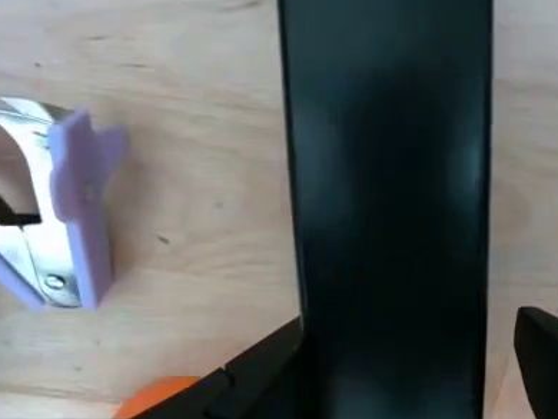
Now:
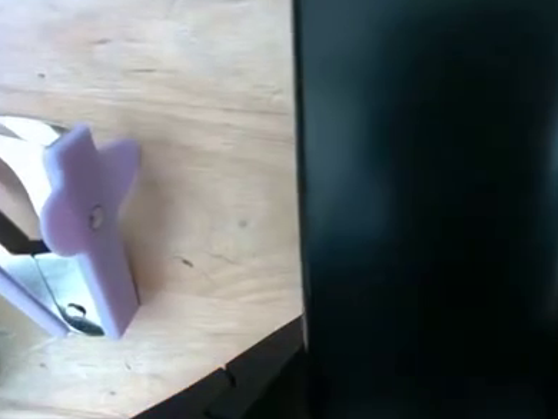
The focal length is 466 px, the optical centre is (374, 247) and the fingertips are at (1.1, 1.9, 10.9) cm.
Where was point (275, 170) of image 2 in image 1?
[250, 158]
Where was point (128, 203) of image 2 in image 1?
[111, 183]
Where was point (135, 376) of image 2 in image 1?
[103, 352]
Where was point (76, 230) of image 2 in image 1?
[72, 203]
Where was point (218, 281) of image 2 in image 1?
[191, 256]
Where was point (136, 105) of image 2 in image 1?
[125, 95]
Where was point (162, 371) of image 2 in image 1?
[131, 345]
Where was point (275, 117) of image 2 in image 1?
[252, 113]
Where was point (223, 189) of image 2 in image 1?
[202, 173]
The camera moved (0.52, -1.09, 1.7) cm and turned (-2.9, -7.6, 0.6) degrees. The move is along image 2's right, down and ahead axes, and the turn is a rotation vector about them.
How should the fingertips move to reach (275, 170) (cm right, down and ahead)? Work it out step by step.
Match in image 1: (250, 158)
Lens distortion: small
With the camera's turn undone = (250, 158) rotated by (2.9, 7.6, -0.6) degrees = (312, 137)
Disparity in x = 312 - 275 = 37 px
Pixels from centre = 312 - 374 = -62 px
Depth = (focal length · move right - pixels from centre · move ahead) / disparity = (466 · 0.52 - (-62) · 1.7) / 37 = (242.32 - (-105.4)) / 37 = 347.72 / 37 = 9.4 cm
Right of the camera = (x - centre x) · depth / focal length = (275 - 374) · 9.4 / 466 = -2.0 cm
Down from the camera = (y - centre y) · depth / focal length = (170 - 247) · 9.4 / 466 = -1.6 cm
From the fingertips = (right, down, depth) - fingertips = (-2.0, -1.6, 9.4) - (1.1, 1.9, 10.9) = (-3.1, -3.5, -1.5) cm
Would closing now pinch that exact spot? no
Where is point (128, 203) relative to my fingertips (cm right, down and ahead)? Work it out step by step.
Match in image 1: (111, 183)
Lens distortion: small
With the camera's turn undone = (111, 183) rotated by (2.9, 7.6, -0.6) degrees = (185, 166)
Disparity in x = 185 - 128 = 57 px
Pixels from centre = 185 - 374 = -189 px
Depth = (focal length · move right - pixels from centre · move ahead) / disparity = (466 · 0.52 - (-189) · 1.7) / 57 = (242.32 - (-321.3)) / 57 = 563.62 / 57 = 9.9 cm
Right of the camera = (x - centre x) · depth / focal length = (128 - 374) · 9.9 / 466 = -5.2 cm
Down from the camera = (y - centre y) · depth / focal length = (203 - 247) · 9.9 / 466 = -0.9 cm
From the fingertips = (right, down, depth) - fingertips = (-5.2, -0.9, 9.9) - (1.1, 1.9, 10.9) = (-6.3, -2.8, -1.0) cm
Would closing now pinch that exact spot? no
